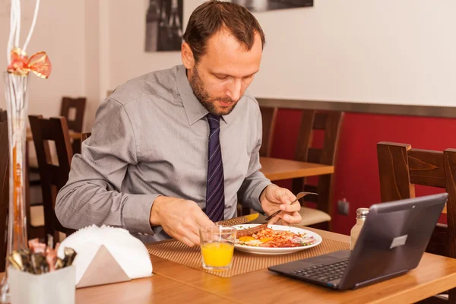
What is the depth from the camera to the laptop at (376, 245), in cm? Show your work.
Opposite edges: (302, 280), (446, 194)
Actual size across the line of sight ≈ 32.6 cm
Size in the image = √((446 − 302)² + (280 − 194)²) = 168 px
Focal length ≈ 620 px
Depth = focal length × actual size / size in the image = 620 × 32.6 / 168 = 120.3 cm
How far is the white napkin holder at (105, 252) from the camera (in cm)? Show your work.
Opposite edges: (58, 255), (142, 242)
Actual size across the line of sight ≈ 16.4 cm
Size in the image = √((142 − 58)² + (255 − 242)²) = 85 px
Depth = focal length × actual size / size in the image = 620 × 16.4 / 85 = 119.6 cm
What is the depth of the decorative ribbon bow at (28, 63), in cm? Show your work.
Opposite edges: (8, 65), (51, 70)
Actual size across the line of sight ≈ 6.9 cm
Size in the image = √((51 − 8)² + (70 − 65)²) = 43 px
Depth = focal length × actual size / size in the image = 620 × 6.9 / 43 = 99.5 cm
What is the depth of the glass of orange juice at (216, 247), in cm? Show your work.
Opposite edges: (218, 225), (218, 269)
Actual size across the line of sight ≈ 9.4 cm
Size in the image = 269 − 225 = 44 px
Depth = focal length × actual size / size in the image = 620 × 9.4 / 44 = 132.5 cm
